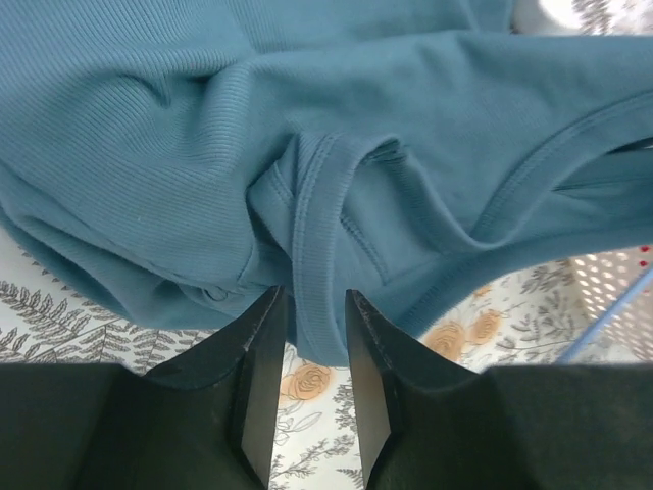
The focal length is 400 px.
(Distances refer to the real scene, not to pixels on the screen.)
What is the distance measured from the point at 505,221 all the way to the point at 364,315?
111 millimetres

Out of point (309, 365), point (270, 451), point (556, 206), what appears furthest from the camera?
point (309, 365)

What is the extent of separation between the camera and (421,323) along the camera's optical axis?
0.20 meters

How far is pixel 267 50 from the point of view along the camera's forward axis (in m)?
0.15

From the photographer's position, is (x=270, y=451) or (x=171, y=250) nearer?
(x=270, y=451)

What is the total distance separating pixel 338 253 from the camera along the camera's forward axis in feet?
0.59

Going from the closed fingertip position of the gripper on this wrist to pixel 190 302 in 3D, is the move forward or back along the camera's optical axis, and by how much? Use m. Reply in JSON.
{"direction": "forward", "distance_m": 0.025}

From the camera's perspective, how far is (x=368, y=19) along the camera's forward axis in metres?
0.18

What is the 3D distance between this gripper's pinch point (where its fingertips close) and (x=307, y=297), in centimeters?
1.3

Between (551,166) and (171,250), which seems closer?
(171,250)

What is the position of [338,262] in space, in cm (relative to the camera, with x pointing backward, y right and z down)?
(-18.1, 0.9, 0.6)

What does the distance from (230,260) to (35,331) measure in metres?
0.10

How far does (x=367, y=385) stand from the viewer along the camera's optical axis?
81mm

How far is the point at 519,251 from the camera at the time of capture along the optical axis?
0.19 metres

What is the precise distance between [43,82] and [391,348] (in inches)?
4.56

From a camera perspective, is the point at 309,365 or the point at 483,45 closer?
the point at 483,45

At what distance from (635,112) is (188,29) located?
18.2 centimetres

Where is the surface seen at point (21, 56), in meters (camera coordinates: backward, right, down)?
(-0.107, -0.080, -0.052)

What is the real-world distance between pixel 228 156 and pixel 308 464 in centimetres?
22.0

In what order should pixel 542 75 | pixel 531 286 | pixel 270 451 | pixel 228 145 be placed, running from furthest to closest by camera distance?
1. pixel 531 286
2. pixel 542 75
3. pixel 228 145
4. pixel 270 451

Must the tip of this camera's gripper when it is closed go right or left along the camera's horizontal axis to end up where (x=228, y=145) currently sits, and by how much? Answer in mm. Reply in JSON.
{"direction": "left", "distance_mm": 30}

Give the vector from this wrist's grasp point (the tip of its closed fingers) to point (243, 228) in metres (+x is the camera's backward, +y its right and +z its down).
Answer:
(-0.001, -0.027, -0.026)

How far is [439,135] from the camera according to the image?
0.18 meters

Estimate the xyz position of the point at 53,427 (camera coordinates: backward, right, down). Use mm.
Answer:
(-30, -20, 14)

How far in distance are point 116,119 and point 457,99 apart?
0.14m

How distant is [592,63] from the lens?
164mm

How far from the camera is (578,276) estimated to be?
12.38 inches
